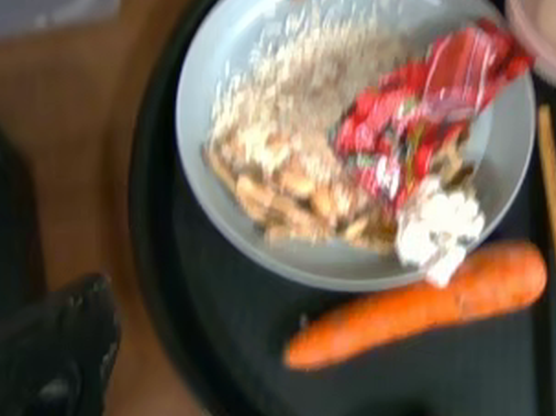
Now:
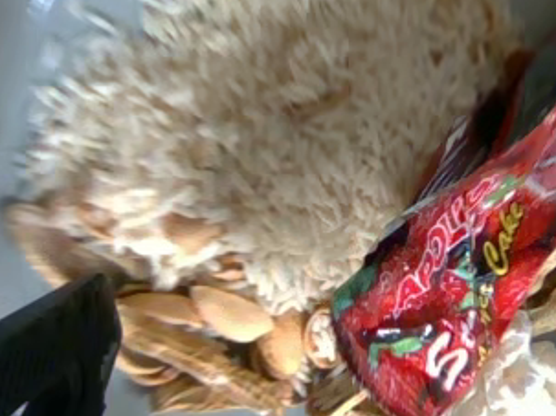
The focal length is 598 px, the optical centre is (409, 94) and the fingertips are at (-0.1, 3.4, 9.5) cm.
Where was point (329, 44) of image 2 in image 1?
[329, 68]
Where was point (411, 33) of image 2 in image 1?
[366, 59]
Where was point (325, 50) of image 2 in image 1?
[328, 70]
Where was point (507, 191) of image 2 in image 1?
[408, 106]
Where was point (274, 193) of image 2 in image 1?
[308, 122]
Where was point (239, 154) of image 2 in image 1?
[293, 108]
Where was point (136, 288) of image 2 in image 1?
[255, 177]
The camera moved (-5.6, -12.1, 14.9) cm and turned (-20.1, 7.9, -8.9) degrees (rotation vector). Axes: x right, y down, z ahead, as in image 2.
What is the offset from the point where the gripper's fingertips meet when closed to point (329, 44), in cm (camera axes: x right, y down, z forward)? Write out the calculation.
Same point in image 1: (329, 68)
Lens distortion: small
Corrected for the turn = (329, 68) rotated by (20.1, -7.9, 8.9) degrees = (255, -180)
Disparity in y = -180 - 44 = -224 px
Pixels from centre = -180 - 94 = -274 px
Depth = (focal length × move down - pixels from centre × move ahead) / disparity = (598 × (-12.1) - (-274) × 14.9) / (-224) = (-7235.8 - (-4082.6)) / (-224) = -3153.2 / (-224) = 14.1 cm
Right of the camera = (x - centre x) × depth / focal length = (329 - 409) × 14.1 / 598 = -1.9 cm
Down from the camera = (y - centre y) × depth / focal length = (44 - 94) × 14.1 / 598 = -1.2 cm
From the fingertips = (right, down, depth) - fingertips = (-1.9, -1.2, 14.1) - (-0.1, 3.4, 9.5) = (-1.8, -4.6, 4.6) cm
Between the fingers? no
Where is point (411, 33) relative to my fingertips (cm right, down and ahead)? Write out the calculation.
Same point in image 1: (366, 59)
Lens distortion: small
Corrected for the turn = (366, 59) rotated by (20.1, -7.9, 8.9) degrees = (298, -182)
Disparity in y = -182 - 33 = -215 px
Pixels from centre = -182 - 94 = -276 px
Depth = (focal length × move down - pixels from centre × move ahead) / disparity = (598 × (-12.1) - (-276) × 14.9) / (-215) = (-7235.8 - (-4112.4)) / (-215) = -3123.4 / (-215) = 14.5 cm
Right of the camera = (x - centre x) × depth / focal length = (411 - 409) × 14.5 / 598 = 0.0 cm
Down from the camera = (y - centre y) × depth / focal length = (33 - 94) × 14.5 / 598 = -1.5 cm
From the fingertips = (right, down, depth) - fingertips = (0.0, -1.5, 14.5) - (-0.1, 3.4, 9.5) = (0.1, -4.9, 5.0) cm
Between the fingers? no
